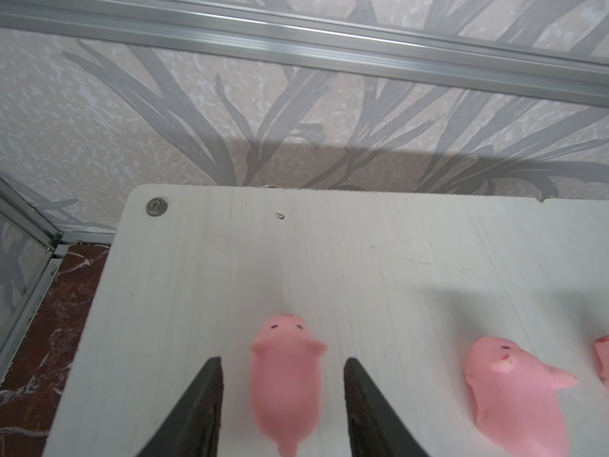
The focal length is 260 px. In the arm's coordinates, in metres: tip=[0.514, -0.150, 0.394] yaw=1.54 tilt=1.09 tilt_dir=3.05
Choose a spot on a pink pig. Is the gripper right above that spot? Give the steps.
Pink pig: pixel (520, 417)
Going straight down, the gripper lands at: (278, 382)
Offset right in the image ~ 0.098 m
Offset up in the image ~ -0.013 m
Image right, in the arm's axes = (cos(yaw), sin(yaw)) = (cos(1.54), sin(1.54)) = (0.031, 1.000)
Image up, in the arm's axes = (-sin(yaw), cos(yaw)) = (-1.000, 0.031)
Move = offset right * image right + offset up * image up = 0.098 * (0.031, 1.000) + (-0.013) * (-1.000, 0.031) = (0.016, 0.098) m
Goal = tip + move = (0.514, -0.150) + (0.016, 0.098) = (0.530, -0.052) m
Distance to move = sqrt(0.016**2 + 0.098**2) = 0.099 m
Lined up (within 0.02 m)? 0.099 >= 0.02, so no
